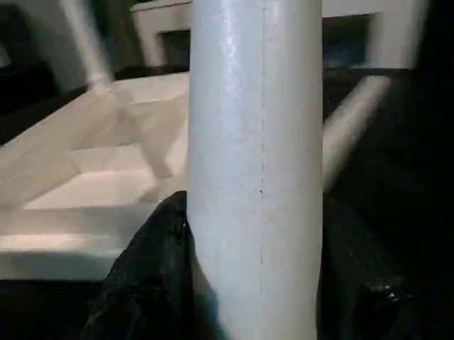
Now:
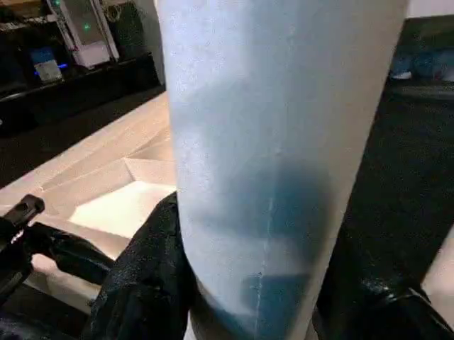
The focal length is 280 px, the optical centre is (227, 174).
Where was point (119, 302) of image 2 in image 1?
on the gripper
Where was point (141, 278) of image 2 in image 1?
on the gripper
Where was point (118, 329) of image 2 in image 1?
on the gripper
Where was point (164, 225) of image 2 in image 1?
on the gripper
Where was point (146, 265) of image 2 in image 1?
on the gripper
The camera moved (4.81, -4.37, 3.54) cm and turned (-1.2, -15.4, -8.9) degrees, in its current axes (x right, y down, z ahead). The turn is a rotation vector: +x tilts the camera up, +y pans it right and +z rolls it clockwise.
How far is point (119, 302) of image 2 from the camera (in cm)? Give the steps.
Same point in image 1: it moves with the camera, so can't triangulate
Depth by eye ≈ 6.0 cm
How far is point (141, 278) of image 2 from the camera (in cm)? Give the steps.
Same point in image 1: it moves with the camera, so can't triangulate
Depth by eye ≈ 6.4 cm
